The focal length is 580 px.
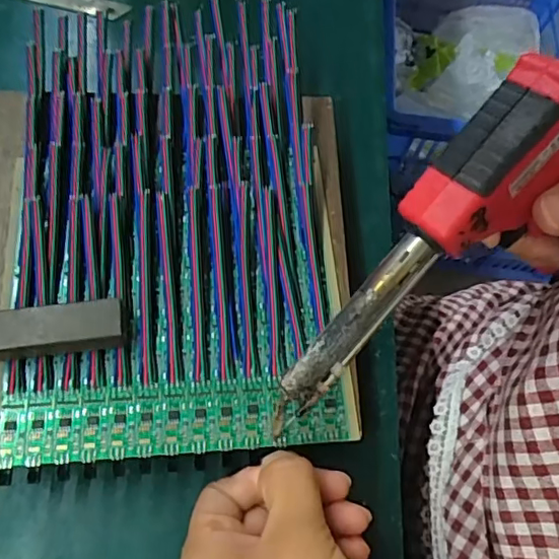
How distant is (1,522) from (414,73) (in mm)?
1189

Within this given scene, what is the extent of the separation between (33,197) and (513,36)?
1360 millimetres

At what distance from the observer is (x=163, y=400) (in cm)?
26.6

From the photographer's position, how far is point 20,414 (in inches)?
10.13

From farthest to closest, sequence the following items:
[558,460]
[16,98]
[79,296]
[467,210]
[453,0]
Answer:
[453,0]
[16,98]
[79,296]
[558,460]
[467,210]

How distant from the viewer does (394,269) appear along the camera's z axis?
238 millimetres

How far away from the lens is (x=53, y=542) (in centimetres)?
26.6

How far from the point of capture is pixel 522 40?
1.367 meters

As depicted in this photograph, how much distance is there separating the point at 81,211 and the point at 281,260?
0.344ft

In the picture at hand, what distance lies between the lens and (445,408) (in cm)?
37.1

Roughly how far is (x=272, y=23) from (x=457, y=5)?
116.0cm

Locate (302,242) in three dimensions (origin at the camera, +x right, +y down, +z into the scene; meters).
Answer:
(0.012, -0.019, 0.304)

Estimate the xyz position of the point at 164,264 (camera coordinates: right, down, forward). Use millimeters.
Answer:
(-58, -8, 292)

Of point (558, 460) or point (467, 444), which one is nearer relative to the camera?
point (558, 460)

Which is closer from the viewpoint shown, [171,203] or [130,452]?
[130,452]

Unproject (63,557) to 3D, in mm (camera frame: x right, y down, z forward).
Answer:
(-99, 128, 263)

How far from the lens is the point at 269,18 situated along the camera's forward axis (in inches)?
13.54

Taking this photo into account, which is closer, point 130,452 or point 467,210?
point 467,210

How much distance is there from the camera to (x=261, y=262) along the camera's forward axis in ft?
0.981

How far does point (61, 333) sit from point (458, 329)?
295 mm

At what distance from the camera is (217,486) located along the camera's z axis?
0.258 m

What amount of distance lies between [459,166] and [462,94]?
0.795 m

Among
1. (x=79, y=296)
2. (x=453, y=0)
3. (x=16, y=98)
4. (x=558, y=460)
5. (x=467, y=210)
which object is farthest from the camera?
(x=453, y=0)
